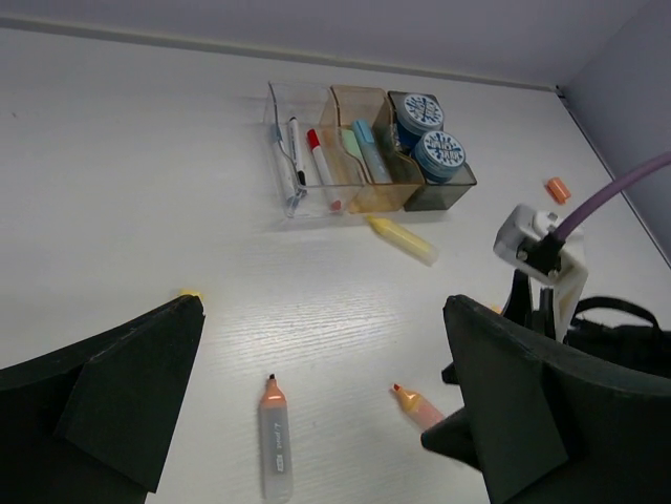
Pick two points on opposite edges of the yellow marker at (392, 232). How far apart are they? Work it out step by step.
Actual span ≈ 10.2 cm
Opposite edges: (367, 217), (437, 258)
Span in the image = √((437 − 367)² + (258 − 217)²) = 81 px
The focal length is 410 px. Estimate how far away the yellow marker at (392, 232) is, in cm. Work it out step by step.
Depth = focal length × actual span ÷ span in the image = 410 × 10.2 ÷ 81 = 51.6 cm
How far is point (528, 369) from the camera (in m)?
0.09
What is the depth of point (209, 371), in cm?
36.9
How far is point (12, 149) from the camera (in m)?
0.41
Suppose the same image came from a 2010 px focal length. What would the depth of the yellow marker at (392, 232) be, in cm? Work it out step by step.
Depth = focal length × actual span ÷ span in the image = 2010 × 10.2 ÷ 81 = 253.1 cm
